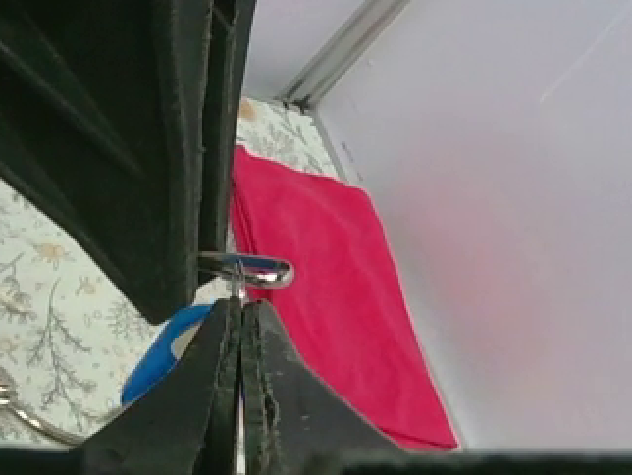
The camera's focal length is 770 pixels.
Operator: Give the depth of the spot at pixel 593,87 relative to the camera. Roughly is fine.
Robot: About 75 centimetres.
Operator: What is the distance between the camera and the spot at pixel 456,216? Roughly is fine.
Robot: About 84 centimetres.
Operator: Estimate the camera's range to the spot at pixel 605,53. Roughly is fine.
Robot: About 74 centimetres.
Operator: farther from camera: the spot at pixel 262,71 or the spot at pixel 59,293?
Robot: The spot at pixel 262,71.
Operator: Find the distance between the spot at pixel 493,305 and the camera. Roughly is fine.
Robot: About 80 centimetres.
